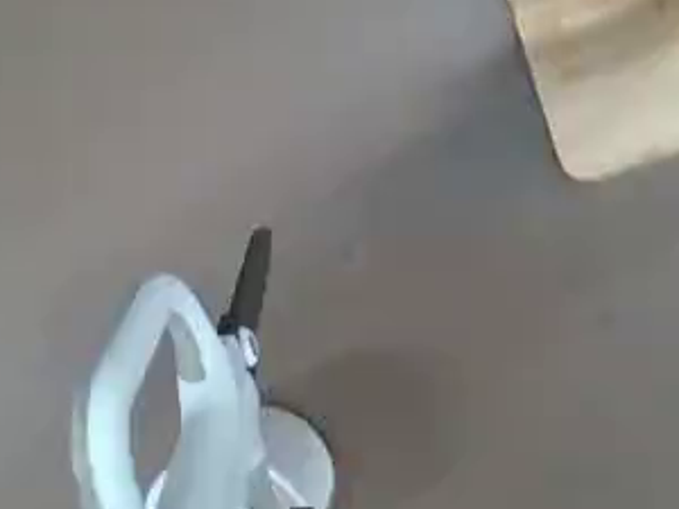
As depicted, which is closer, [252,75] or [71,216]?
[252,75]

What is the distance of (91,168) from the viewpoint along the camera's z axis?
517 mm

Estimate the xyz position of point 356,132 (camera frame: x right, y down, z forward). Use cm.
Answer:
(0.8, -6.7, 48.9)

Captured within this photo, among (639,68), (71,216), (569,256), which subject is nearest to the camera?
(639,68)

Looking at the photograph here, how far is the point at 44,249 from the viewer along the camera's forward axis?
20.96 inches

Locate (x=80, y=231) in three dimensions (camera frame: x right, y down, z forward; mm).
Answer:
(-159, -14, 526)

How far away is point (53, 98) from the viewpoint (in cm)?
51.1

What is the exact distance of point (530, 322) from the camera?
0.496 meters

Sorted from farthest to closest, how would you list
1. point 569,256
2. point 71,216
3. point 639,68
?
point 71,216 → point 569,256 → point 639,68

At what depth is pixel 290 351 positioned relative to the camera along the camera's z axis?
52.1 cm

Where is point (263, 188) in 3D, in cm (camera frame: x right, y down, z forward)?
(-4.4, -3.7, 50.4)

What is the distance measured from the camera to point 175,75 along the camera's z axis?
0.498m

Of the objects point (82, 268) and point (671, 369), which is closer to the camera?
point (671, 369)

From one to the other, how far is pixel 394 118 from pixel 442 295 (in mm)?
102

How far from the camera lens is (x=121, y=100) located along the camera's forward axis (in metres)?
0.505

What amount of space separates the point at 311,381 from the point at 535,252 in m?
0.149

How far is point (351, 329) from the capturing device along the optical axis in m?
0.512

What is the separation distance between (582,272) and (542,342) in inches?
1.77

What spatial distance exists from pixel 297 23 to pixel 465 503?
0.963 ft

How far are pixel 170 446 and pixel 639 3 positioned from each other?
36.5 centimetres

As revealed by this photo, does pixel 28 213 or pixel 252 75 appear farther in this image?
pixel 28 213

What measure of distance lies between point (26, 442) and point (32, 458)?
0.012m

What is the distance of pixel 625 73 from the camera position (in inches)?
17.84
